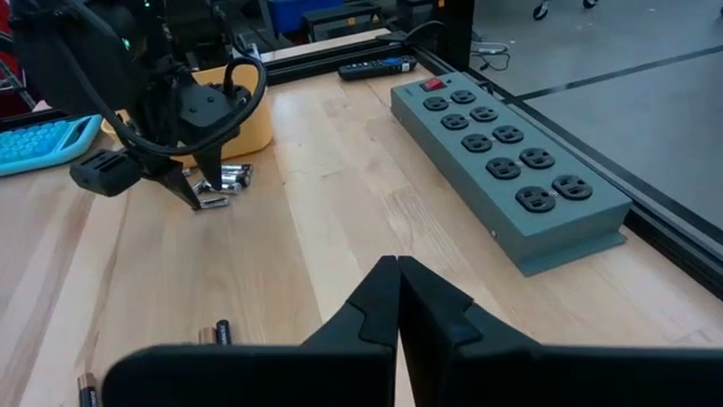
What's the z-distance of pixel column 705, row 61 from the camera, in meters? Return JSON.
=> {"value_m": 2.215}
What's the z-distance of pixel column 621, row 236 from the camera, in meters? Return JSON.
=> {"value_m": 0.329}
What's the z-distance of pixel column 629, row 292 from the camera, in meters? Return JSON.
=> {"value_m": 0.293}
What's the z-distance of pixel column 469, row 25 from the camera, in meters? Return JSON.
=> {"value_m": 2.244}
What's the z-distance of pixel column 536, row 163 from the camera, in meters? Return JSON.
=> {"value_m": 0.360}
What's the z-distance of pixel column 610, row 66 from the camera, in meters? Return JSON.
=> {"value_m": 2.311}
